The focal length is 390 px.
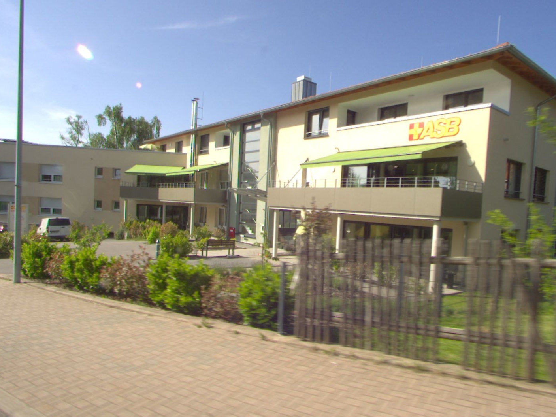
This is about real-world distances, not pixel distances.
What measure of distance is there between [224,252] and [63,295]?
546 inches

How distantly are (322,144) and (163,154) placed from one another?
1974 cm

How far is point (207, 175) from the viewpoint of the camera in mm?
34342

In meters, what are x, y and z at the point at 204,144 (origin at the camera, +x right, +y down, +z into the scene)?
(-6.35, -5.40, 34.57)

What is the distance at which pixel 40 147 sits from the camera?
36808mm

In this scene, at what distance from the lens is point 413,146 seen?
56.6 feet

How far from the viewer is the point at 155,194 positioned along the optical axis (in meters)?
33.9

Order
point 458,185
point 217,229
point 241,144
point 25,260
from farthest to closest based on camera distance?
point 217,229 > point 241,144 > point 458,185 > point 25,260

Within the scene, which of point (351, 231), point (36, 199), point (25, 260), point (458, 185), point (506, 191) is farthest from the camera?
point (36, 199)

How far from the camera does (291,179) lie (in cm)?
2433

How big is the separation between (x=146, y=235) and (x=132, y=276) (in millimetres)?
24649

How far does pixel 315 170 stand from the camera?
22.6m

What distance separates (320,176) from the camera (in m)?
22.2

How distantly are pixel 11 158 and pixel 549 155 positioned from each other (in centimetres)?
4184

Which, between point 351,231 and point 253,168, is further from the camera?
point 253,168

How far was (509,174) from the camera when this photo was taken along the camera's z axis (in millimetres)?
16677

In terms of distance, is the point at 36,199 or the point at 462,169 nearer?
the point at 462,169

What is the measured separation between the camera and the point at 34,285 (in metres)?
9.51

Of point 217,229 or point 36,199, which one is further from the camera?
point 36,199

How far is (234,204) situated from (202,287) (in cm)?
2306

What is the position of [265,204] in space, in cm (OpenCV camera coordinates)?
(-80, -26, 2584)

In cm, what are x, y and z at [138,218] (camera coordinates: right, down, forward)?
(-1278, 94, 3657)

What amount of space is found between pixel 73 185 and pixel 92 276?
1273 inches
